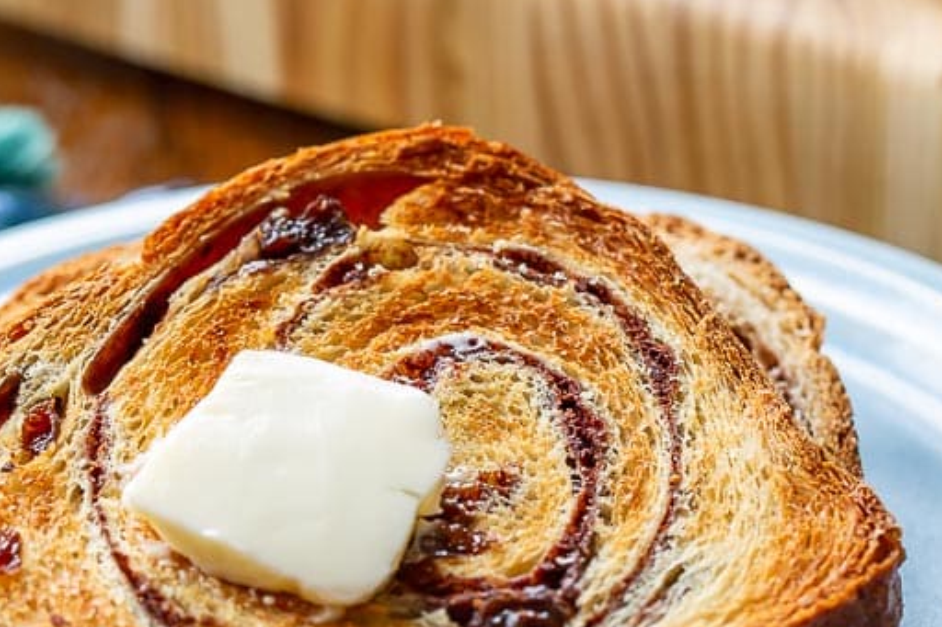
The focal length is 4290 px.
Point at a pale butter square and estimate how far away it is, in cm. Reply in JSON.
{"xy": [295, 477], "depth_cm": 46.3}
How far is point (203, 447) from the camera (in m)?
0.467
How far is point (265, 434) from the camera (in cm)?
46.6
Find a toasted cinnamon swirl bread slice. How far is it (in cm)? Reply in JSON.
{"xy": [499, 615], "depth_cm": 46.5}
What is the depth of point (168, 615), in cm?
46.8
